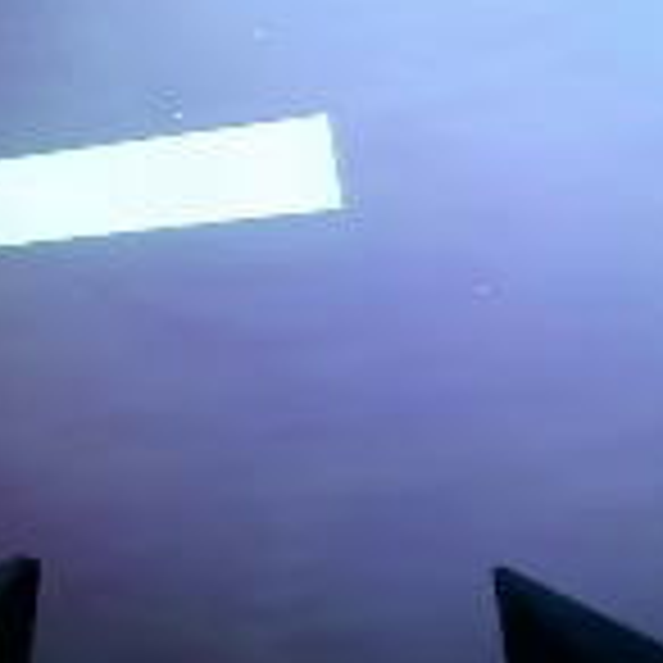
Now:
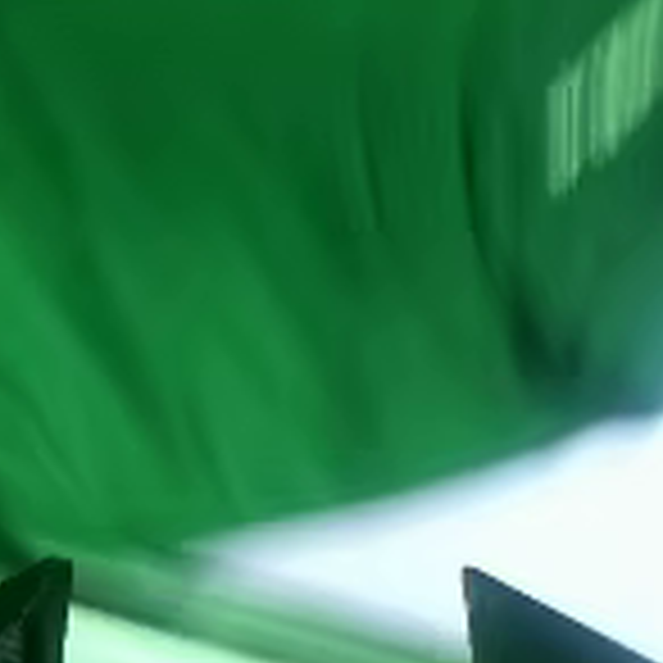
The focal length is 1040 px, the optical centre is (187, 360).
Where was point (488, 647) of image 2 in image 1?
on the gripper
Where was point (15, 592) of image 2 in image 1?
on the gripper
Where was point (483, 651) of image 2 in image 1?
on the gripper
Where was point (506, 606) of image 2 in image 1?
on the gripper
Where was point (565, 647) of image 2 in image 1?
on the gripper
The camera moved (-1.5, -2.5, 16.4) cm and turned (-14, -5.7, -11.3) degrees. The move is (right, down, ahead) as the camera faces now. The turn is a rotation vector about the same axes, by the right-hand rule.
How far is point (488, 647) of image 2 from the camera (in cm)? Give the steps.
In image 1: it moves with the camera, so can't triangulate
Depth ≈ 14.7 cm
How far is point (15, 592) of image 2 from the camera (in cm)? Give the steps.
In image 1: it moves with the camera, so can't triangulate
Depth ≈ 14.7 cm
